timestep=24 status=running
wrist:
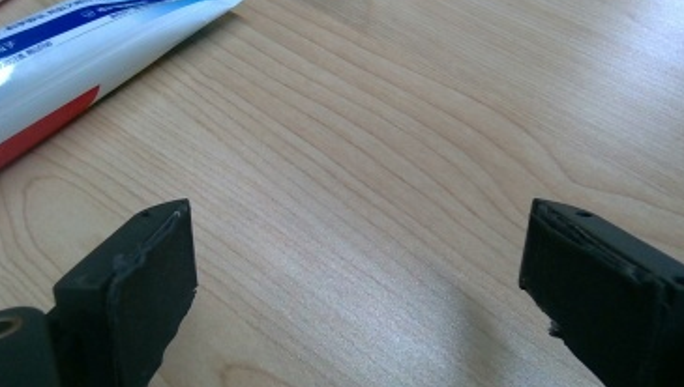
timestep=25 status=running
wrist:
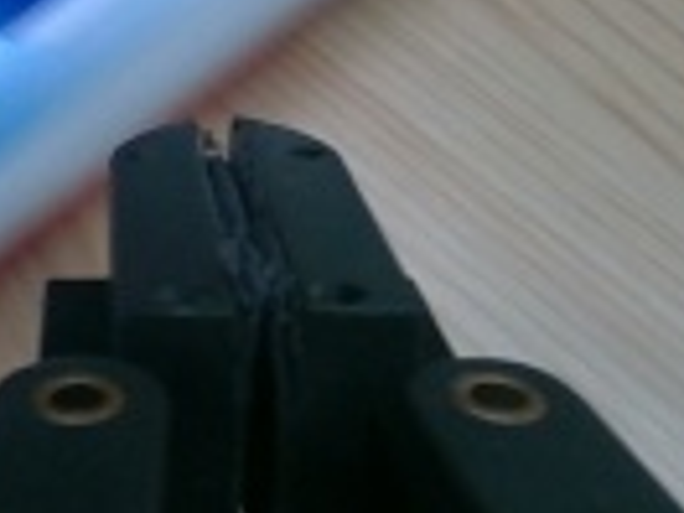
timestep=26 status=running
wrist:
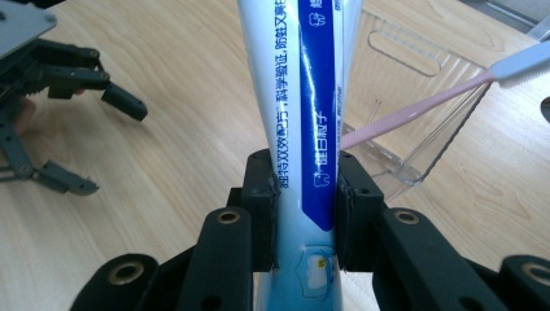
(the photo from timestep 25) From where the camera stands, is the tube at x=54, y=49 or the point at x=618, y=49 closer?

the tube at x=54, y=49

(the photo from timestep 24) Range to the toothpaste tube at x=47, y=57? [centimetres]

14 cm

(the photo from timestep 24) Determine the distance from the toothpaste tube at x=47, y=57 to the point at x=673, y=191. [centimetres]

22 cm

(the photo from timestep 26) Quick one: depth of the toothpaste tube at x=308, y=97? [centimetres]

8 cm

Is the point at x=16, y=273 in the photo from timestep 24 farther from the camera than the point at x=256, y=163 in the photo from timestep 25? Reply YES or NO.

YES

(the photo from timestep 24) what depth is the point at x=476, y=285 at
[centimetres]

12 cm

